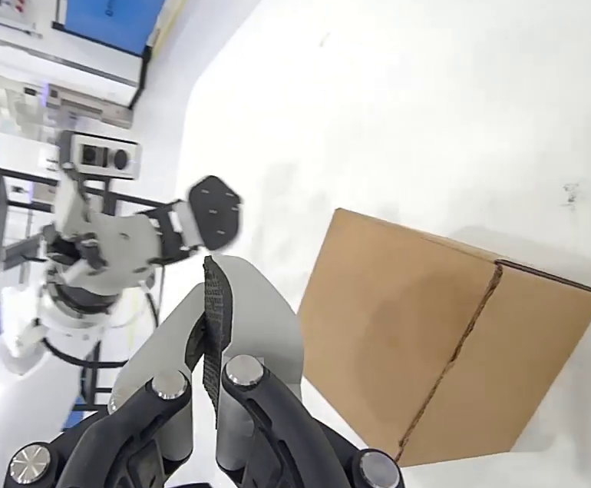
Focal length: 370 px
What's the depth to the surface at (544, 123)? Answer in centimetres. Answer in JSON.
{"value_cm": 20.0}
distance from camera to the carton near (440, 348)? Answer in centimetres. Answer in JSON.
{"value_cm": 13.4}
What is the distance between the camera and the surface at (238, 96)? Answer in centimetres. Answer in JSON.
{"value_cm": 50.8}
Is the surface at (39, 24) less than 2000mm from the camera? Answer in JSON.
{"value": false}
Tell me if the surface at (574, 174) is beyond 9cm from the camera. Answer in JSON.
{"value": true}
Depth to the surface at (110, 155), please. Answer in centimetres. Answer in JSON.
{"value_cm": 29.5}
